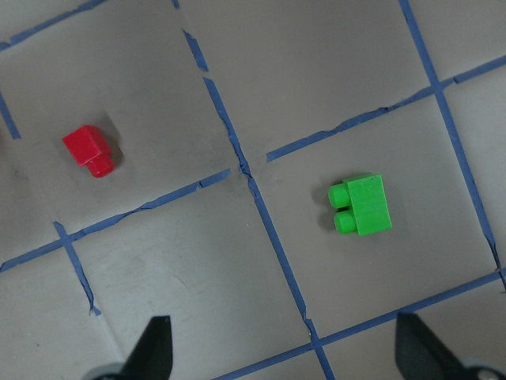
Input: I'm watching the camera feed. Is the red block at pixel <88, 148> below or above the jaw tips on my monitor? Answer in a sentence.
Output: In the picture, the red block at pixel <88, 148> is above the jaw tips.
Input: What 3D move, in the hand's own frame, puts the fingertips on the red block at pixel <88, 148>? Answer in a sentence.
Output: Measured from the fingertips in the end effector's frame, the red block at pixel <88, 148> lies 19.6 centimeters to the left, 7.6 centimeters up and 25.7 centimeters forward.
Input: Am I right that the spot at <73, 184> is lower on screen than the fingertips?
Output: No.
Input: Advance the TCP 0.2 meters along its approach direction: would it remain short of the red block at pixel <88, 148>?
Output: yes
